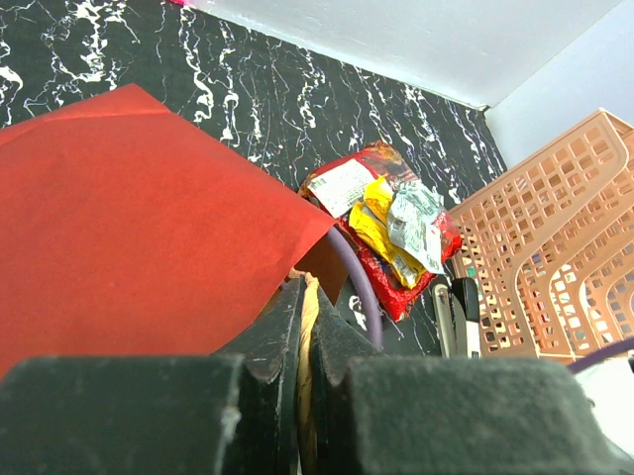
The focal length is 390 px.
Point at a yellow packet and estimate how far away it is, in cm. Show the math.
Pixel: (367, 225)
Opposite edges: (351, 211), (418, 281)
Span in pixels = sqrt((418 - 351)**2 + (281 - 211)**2) = 97 px
True span ~ 12.2 cm
Distance = focal length * true span / span in pixels = 390 * 12.2 / 97 = 49.1 cm
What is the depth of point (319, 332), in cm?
9.5
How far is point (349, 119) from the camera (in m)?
0.677
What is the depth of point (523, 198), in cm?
54.4
